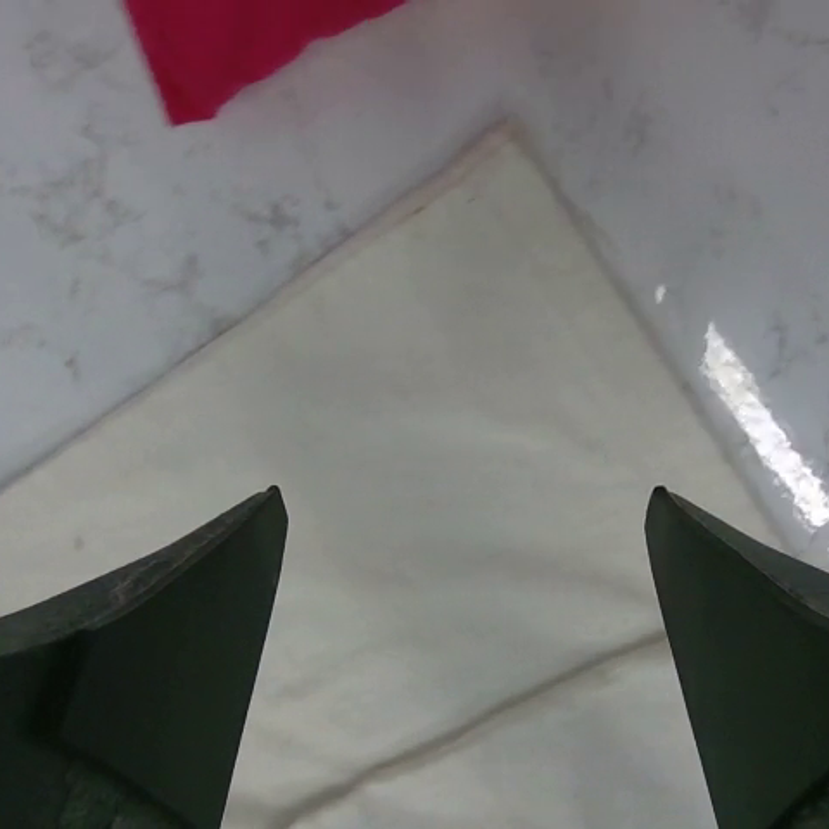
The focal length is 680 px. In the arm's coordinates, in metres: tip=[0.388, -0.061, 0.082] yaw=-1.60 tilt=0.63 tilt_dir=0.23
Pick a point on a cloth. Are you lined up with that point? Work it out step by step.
Cloth: pixel (211, 47)
Going straight down, the gripper lands at: (507, 422)
Gap right in the image ≈ -0.069 m
Gap up in the image ≈ 0.105 m
Image right, in the arm's axes = (cos(yaw), sin(yaw)) = (cos(-1.60), sin(-1.60)) = (-0.029, -1.000)
Image up, in the arm's axes = (-sin(yaw), cos(yaw)) = (1.000, -0.029)
Move = gap right × image right + gap up × image up = -0.069 × (-0.029, -1.000) + 0.105 × (1.000, -0.029) = (0.107, 0.066) m
New position = tip + move = (0.388, -0.061) + (0.107, 0.066) = (0.495, 0.005) m
Length of the move = √(0.107² + 0.066²) = 0.126 m
Lined up (within 0.02 m)? 0.126 ≥ 0.02, so no
